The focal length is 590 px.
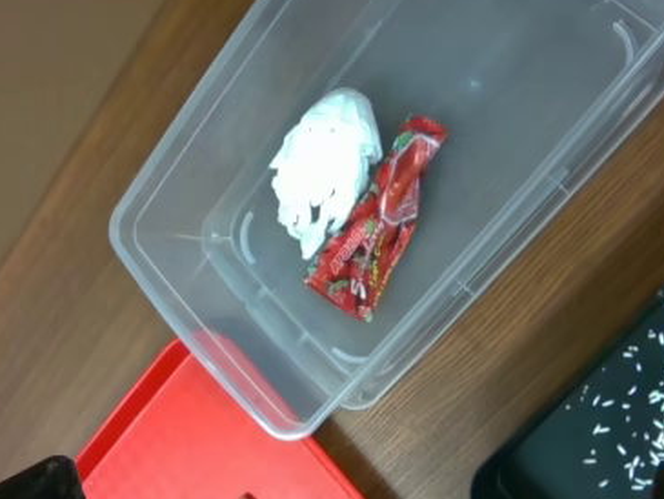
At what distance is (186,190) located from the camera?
15.80 inches

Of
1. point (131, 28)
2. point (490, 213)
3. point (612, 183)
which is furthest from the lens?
point (131, 28)

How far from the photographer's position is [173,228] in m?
0.417

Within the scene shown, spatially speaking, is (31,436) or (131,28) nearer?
(131,28)

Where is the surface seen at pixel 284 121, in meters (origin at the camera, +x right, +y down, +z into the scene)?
(-0.033, -0.091, 0.425)

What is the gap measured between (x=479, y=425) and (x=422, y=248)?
119 millimetres

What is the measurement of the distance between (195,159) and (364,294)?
13.9 centimetres

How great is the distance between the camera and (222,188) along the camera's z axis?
0.438 meters

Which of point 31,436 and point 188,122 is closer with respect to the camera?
point 188,122

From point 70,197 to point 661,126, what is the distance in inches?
18.33

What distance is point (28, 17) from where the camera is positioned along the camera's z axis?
0.439 meters

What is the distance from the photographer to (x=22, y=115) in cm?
48.7

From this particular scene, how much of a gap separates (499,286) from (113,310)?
32.0 centimetres

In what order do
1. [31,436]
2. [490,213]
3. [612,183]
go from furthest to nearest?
[31,436], [490,213], [612,183]

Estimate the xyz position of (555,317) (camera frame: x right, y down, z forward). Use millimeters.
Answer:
(137, 42, 352)

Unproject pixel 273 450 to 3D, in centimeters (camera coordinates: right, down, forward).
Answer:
(-4.2, 14.6, 42.5)

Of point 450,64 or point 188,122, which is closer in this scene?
point 188,122

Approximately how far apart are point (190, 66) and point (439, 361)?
30.3 cm

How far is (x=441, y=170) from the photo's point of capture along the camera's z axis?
1.261 ft

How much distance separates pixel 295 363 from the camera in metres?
0.414

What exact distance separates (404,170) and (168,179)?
0.148 meters

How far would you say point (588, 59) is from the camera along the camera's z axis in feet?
1.146

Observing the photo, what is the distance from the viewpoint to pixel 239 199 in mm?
444
